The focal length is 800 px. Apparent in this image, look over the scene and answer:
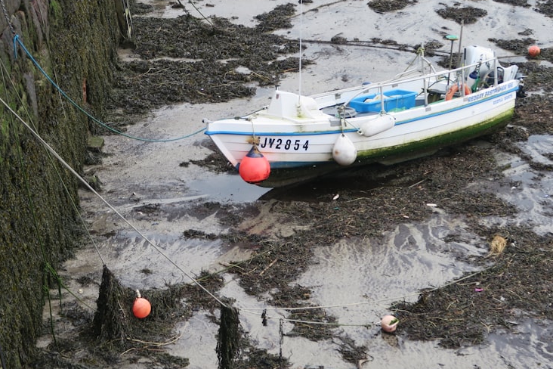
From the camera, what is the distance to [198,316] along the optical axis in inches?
338

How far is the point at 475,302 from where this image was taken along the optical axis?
29.5ft

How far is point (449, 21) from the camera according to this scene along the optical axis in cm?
1768

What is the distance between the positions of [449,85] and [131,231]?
5753 millimetres

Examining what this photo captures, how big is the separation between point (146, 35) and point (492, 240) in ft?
31.2

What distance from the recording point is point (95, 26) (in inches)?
542

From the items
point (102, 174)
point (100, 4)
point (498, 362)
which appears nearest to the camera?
point (498, 362)

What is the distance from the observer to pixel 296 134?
36.6ft

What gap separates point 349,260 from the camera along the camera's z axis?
9888mm

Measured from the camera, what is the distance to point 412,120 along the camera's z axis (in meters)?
12.0

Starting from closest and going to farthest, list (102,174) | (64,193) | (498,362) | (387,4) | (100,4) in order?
(498,362)
(64,193)
(102,174)
(100,4)
(387,4)

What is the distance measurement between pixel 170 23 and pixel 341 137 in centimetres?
759

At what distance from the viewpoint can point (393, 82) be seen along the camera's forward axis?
40.8ft

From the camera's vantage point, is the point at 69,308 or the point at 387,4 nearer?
the point at 69,308

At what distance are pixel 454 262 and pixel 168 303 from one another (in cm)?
357

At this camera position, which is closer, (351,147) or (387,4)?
(351,147)

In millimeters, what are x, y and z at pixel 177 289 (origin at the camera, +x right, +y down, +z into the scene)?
(-1109, 1185, 8918)

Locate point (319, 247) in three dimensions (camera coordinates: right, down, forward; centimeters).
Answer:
(54, 80, 1013)

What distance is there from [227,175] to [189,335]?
13.4 feet

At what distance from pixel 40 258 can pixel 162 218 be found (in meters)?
2.55

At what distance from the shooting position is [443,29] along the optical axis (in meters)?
17.3

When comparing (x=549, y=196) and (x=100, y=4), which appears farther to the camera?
(x=100, y=4)

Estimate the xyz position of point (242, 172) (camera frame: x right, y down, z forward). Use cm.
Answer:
(-47, -17, 1087)
